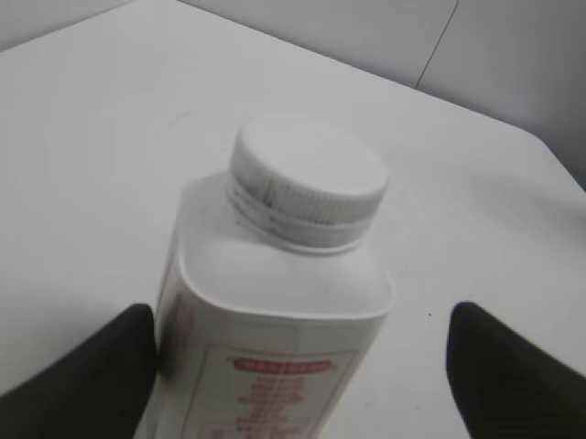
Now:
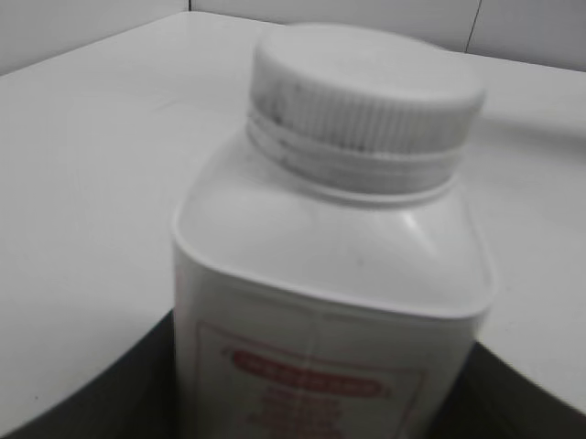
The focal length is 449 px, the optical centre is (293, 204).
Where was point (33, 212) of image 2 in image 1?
[96, 230]
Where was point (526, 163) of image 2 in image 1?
[485, 213]
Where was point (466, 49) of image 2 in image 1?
[416, 86]
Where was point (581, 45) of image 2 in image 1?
[510, 101]
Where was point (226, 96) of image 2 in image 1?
[232, 111]
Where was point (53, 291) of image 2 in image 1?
hidden
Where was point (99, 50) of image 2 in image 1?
[89, 34]
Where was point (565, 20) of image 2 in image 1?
[501, 79]
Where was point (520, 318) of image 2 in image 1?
hidden
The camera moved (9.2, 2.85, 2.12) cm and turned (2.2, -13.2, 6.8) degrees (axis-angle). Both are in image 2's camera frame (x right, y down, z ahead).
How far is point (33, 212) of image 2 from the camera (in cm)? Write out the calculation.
Match in image 1: (96, 230)
Lens distortion: small
With the camera's turn undone = (96, 230) rotated by (-2.2, 13.2, -6.8) degrees = (214, 261)
Disparity in x = 214 - 33 = 181 px
Pixels from centre = 214 - 293 = -79 px
Depth = (focal length × move right - pixels from centre × move ahead) / disparity = (449 × 9.2 - (-79) × 2.12) / 181 = (4130.8 - (-167.48)) / 181 = 4298.28 / 181 = 23.7 cm
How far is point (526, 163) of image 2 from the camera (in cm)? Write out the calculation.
Match in image 1: (485, 213)
Lens distortion: small
With the camera's turn undone = (485, 213) rotated by (-2.2, 13.2, -6.8) degrees = (624, 200)
Disparity in x = 624 - 526 = 98 px
Pixels from centre = 624 - 293 = 331 px
Depth = (focal length × move right - pixels from centre × move ahead) / disparity = (449 × 9.2 - 331 × 2.12) / 98 = (4130.8 - 701.72) / 98 = 3429.08 / 98 = 35.0 cm
